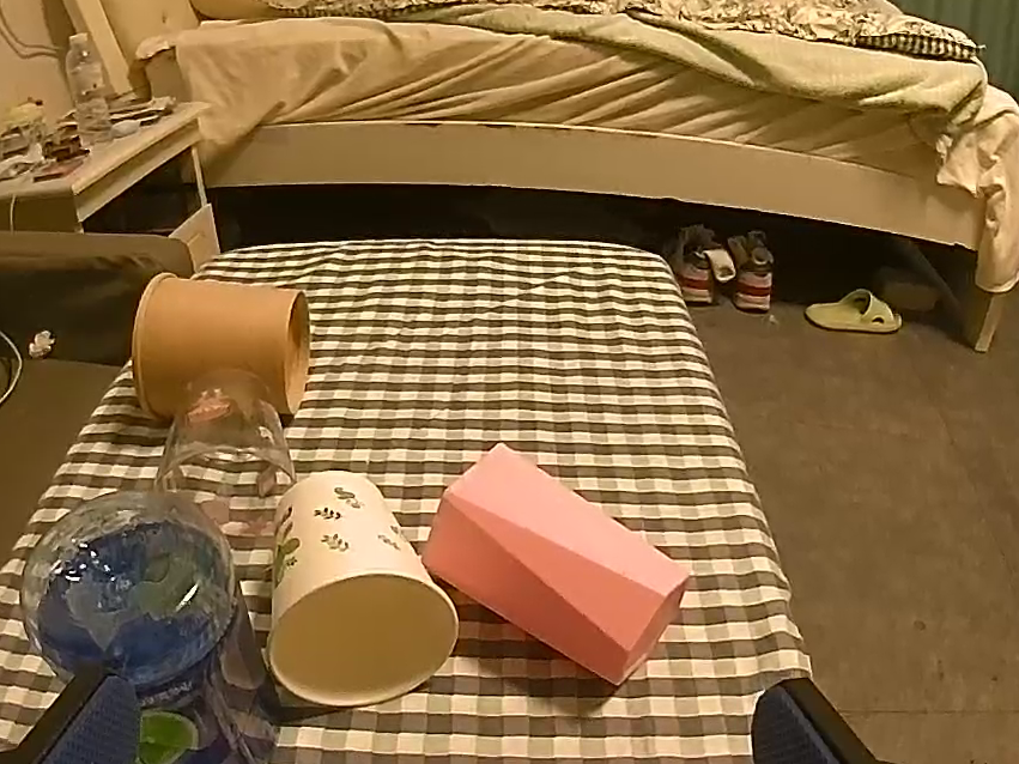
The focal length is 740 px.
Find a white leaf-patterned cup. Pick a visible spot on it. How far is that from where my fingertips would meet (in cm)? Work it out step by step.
Where the fingertips would meet: at (454, 668), depth ≈ 12.9 cm
White leaf-patterned cup: at (355, 607), depth ≈ 25.9 cm
Ahead = object depth − fingertip depth = 25.9 − 12.9 = 13.0 cm
Right of the fingertips ≈ -3.4 cm
Down from the fingertips ≈ 1.5 cm
Total distance = √(ahead² + right² + down²) = √(13.0² + (-3.4)² + 1.5²) = 13.5 cm
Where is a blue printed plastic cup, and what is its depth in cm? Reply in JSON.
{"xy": [163, 655], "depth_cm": 20.3}
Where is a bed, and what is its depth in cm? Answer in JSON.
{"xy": [570, 68], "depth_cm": 126.5}
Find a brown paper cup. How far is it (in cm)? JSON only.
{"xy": [217, 362], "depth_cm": 38.6}
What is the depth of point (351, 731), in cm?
27.9
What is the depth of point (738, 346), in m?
1.411
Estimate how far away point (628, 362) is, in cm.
46.7
